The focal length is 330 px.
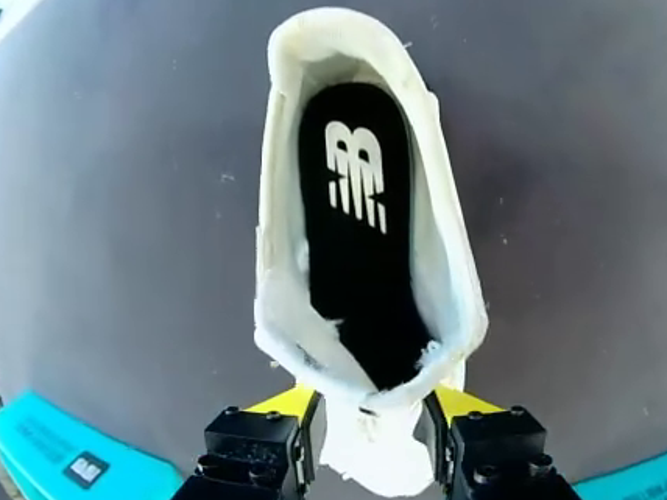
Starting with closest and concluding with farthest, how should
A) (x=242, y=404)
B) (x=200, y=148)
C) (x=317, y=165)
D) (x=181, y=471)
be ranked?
(x=317, y=165) < (x=200, y=148) < (x=242, y=404) < (x=181, y=471)

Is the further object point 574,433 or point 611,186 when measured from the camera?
point 574,433

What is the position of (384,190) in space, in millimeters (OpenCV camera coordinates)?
(26, -31, 167)

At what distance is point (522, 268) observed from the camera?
0.649 ft

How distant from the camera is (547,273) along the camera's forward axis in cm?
19.5

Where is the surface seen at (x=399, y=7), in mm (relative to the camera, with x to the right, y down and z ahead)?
(41, -173, 184)

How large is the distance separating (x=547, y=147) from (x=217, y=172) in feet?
0.764

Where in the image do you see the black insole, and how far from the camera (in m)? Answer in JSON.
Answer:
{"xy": [356, 220], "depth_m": 0.173}

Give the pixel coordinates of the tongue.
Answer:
[376,450]

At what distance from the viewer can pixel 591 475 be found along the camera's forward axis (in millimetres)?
209

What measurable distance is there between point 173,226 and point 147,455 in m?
0.287

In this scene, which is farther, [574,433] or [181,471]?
[181,471]

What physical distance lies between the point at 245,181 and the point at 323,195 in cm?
7.7

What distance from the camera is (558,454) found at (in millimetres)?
212

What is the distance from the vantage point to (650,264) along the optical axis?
0.175m

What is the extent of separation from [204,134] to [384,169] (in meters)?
0.143

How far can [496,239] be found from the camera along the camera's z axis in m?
0.198

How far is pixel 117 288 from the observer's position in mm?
259

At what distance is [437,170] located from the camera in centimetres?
11.6
